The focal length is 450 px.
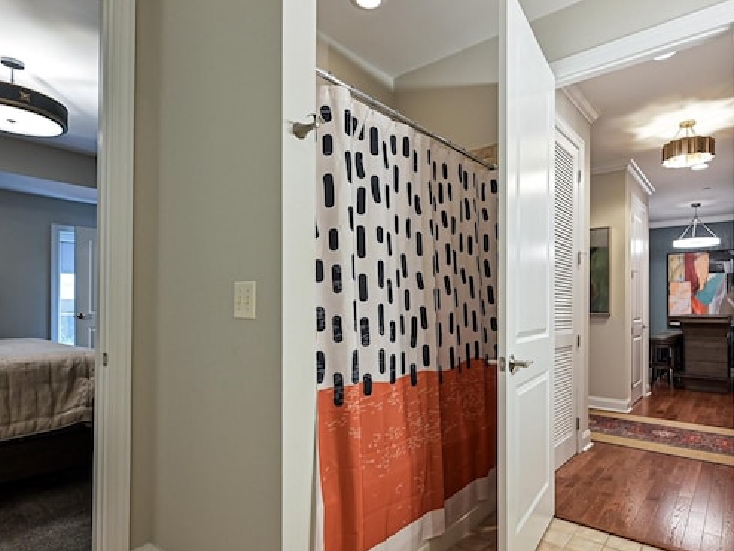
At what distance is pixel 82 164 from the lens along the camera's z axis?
5.18 metres

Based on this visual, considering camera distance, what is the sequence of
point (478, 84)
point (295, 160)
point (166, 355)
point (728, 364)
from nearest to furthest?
point (295, 160) < point (166, 355) < point (478, 84) < point (728, 364)

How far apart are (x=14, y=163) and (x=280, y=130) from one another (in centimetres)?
463

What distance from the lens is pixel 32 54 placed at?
331 centimetres

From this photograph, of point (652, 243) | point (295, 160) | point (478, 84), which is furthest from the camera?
point (652, 243)

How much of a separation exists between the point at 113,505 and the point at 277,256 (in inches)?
49.5

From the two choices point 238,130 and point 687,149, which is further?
point 687,149

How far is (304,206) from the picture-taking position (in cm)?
140

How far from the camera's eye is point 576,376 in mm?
3217

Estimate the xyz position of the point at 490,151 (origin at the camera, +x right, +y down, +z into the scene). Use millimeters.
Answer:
(745, -737, 2667)

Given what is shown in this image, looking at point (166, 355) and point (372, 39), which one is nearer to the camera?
point (166, 355)

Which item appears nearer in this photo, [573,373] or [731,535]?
[731,535]

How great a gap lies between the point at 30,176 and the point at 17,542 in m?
3.86

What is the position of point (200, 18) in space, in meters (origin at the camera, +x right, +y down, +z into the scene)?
(-0.60, -0.93, 1.74)

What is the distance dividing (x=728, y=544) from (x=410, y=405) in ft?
5.49

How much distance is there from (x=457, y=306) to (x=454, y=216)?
0.45 meters

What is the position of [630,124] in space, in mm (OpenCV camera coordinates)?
(2243, -1279, 3698)

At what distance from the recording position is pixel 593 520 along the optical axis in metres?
2.21

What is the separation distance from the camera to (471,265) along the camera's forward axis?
237 cm

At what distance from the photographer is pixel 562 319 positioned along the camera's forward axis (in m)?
3.01

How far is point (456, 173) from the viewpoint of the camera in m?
2.28

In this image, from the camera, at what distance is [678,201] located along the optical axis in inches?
246

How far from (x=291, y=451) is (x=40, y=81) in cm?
381
